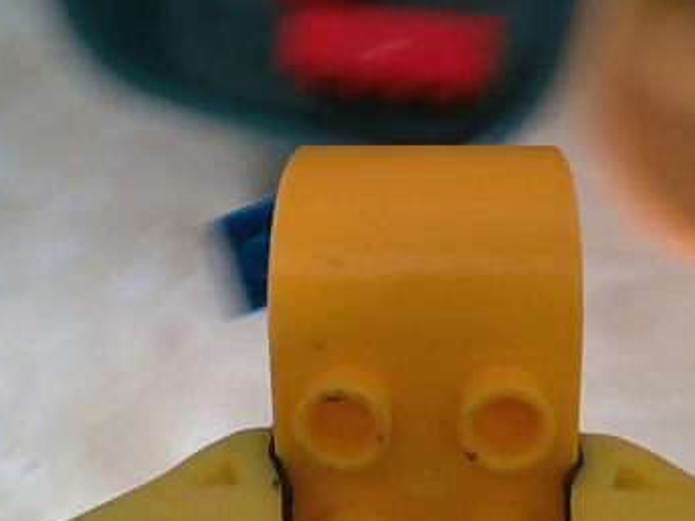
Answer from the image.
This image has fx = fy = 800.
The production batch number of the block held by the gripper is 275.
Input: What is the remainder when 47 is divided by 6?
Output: The remainder is 5.
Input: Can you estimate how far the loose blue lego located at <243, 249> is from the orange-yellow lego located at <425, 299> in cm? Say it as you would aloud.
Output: Eighteen centimetres.
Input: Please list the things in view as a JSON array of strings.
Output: ["orange-yellow toy block with two hollow studs", "blue block, partly hidden", "dark teal container", "blurred red object", "blurred orange-brown object", "two yellow gripper fingers"]
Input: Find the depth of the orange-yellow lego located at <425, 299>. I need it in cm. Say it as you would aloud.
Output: Eight centimetres.
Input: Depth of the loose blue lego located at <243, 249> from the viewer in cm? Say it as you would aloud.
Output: Twenty-five centimetres.
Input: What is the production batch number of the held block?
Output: It is 275.
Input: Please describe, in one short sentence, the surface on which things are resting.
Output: The surface is pale, whitish and faintly mottled.
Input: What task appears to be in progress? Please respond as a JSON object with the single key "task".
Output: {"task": "gripping a toy building block near a dark container"}
